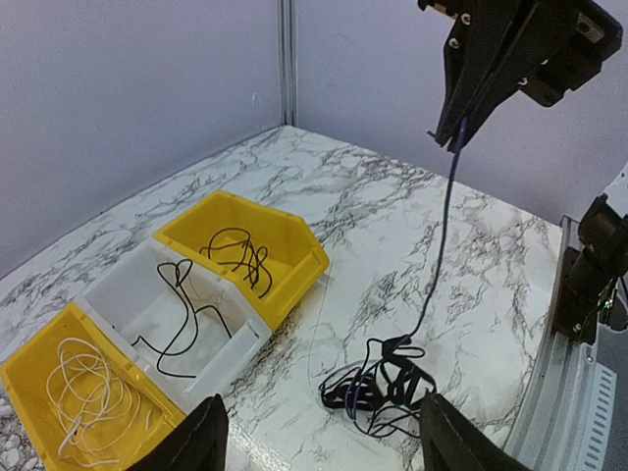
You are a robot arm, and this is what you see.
1. Looking at a transparency of this image from the side where it reads correctly, is the yellow bin at (210, 235) to the right or left?
(A) right (B) left
B
2. For a person standing where the camera is and facing the same way, which hand, right or left, is farther from the translucent white bin at (130, 303)?
(A) right (B) left
A
